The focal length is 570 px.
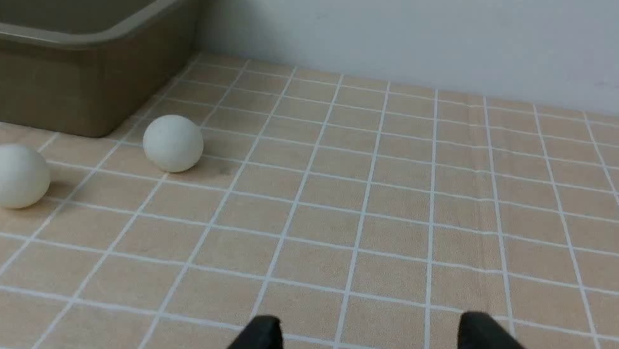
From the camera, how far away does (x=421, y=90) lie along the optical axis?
1.862ft

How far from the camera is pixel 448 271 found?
35.1 centimetres

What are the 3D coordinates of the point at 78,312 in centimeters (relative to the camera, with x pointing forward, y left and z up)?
(31.0, 12.1, -7.3)

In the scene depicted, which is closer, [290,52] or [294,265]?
[294,265]

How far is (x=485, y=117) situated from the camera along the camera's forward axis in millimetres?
529

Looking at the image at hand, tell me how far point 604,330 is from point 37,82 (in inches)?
15.73

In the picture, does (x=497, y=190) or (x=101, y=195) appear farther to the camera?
(x=497, y=190)

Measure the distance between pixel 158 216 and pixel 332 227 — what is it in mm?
113

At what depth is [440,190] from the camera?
1.398ft

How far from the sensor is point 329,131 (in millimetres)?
488

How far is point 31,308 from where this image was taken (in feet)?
1.017

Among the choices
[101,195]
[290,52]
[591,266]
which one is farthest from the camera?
[290,52]

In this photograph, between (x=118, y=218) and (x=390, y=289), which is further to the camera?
(x=118, y=218)

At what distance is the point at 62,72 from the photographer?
15.92 inches

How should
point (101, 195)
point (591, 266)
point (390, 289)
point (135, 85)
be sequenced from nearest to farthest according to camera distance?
point (390, 289)
point (591, 266)
point (101, 195)
point (135, 85)

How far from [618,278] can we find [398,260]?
0.143m

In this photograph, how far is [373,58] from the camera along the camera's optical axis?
57.4cm

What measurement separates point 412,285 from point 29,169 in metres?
0.241

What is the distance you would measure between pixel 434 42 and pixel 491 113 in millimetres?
87

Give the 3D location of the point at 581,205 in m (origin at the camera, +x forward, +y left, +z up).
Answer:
(0.420, -0.205, -0.023)

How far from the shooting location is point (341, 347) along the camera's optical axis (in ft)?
0.977

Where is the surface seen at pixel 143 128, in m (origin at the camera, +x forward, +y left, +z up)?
(0.471, 0.131, 0.036)

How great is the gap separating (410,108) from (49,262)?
33.0 cm
